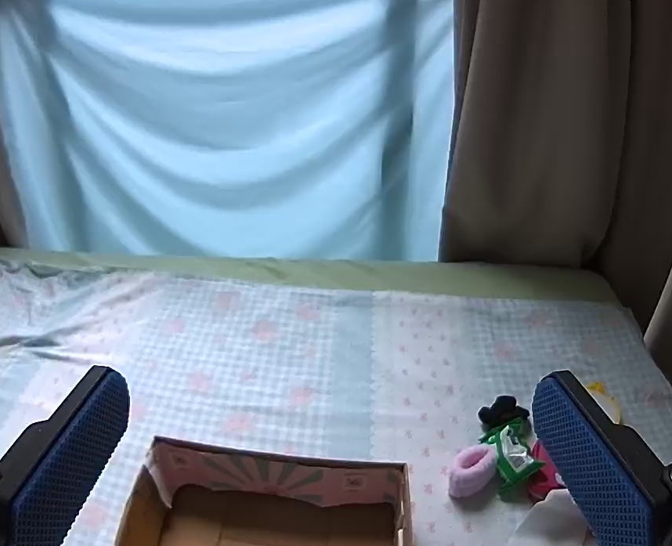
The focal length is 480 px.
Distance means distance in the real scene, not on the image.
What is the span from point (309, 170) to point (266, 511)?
83.6 cm

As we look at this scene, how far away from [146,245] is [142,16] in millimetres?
649

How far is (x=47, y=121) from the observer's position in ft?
3.72

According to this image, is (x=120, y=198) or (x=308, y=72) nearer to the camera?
(x=308, y=72)

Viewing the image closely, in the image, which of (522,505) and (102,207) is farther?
(102,207)

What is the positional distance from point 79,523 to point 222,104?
0.95 m

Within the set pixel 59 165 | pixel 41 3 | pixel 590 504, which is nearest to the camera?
pixel 590 504

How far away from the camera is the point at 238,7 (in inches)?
38.23

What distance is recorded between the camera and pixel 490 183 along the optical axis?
0.94 m

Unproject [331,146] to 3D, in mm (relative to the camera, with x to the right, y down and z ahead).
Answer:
(-10, -306, 1148)

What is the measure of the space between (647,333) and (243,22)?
1.24 metres

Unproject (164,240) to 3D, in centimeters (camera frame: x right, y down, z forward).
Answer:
(-48.9, -8.7, 132.0)

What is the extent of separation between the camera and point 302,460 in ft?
1.79

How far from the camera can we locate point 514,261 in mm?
1049

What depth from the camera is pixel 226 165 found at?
3.890 ft

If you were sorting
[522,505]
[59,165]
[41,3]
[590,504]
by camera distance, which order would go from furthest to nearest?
[59,165], [41,3], [522,505], [590,504]

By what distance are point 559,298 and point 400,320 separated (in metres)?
0.35

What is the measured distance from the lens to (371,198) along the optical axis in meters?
1.22

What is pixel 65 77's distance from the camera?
3.494 ft

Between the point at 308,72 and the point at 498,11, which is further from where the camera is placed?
the point at 308,72

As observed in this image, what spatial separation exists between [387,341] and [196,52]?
0.79 meters

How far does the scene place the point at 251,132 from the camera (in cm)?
113.4

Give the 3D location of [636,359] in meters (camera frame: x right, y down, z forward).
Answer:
(0.554, 0.170, 0.762)
